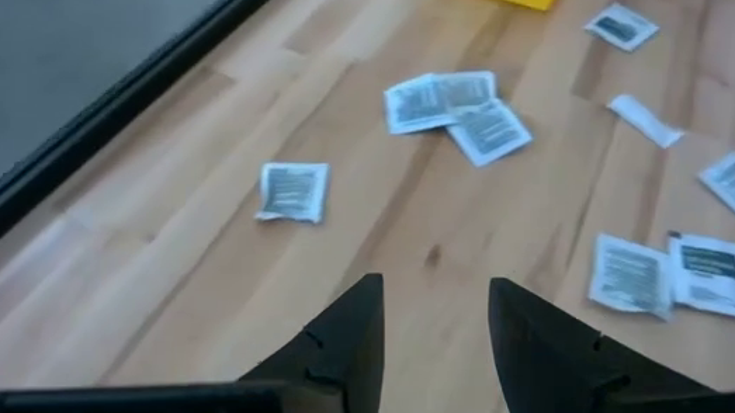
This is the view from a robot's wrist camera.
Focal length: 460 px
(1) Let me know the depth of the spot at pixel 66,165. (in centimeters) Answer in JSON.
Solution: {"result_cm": 35.9}
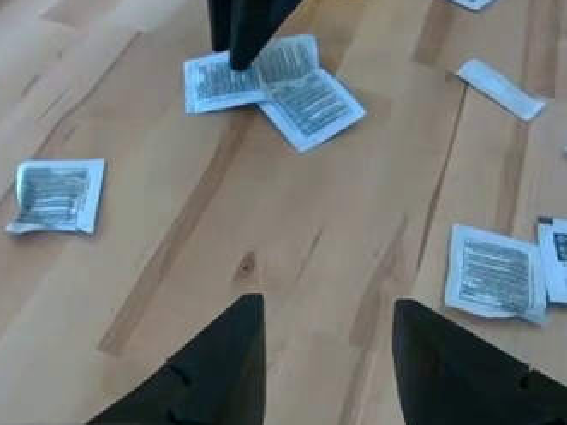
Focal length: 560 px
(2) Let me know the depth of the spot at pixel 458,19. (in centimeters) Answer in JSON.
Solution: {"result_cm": 42.4}
